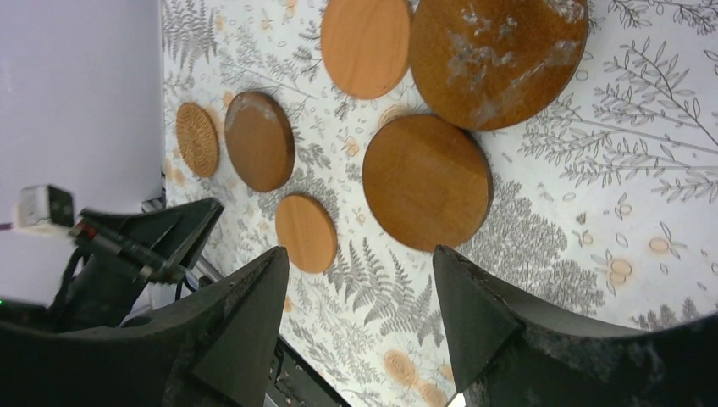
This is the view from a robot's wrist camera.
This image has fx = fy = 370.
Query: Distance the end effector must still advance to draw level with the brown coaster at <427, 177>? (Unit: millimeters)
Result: 114mm
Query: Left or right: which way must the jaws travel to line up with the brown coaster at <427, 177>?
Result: right
